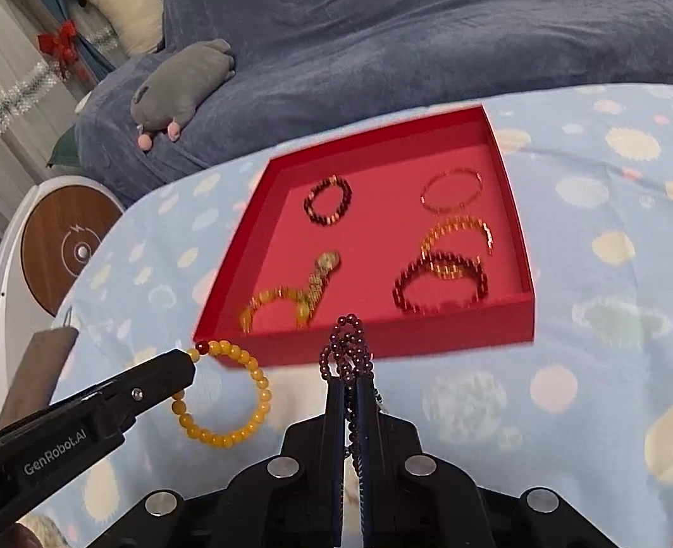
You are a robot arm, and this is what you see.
[INFO] extra depth of point column 372, row 16 over point column 125, row 355: 0.638 m
[INFO] estimated depth of point column 291, row 111: 0.937 m
[INFO] point column 419, row 216 → point column 291, row 111 length: 0.723 m
[INFO] foreground pick, point column 327, row 290 vs point column 410, row 440: Point column 410, row 440
[INFO] point column 419, row 216 depth (from camera): 0.342 m
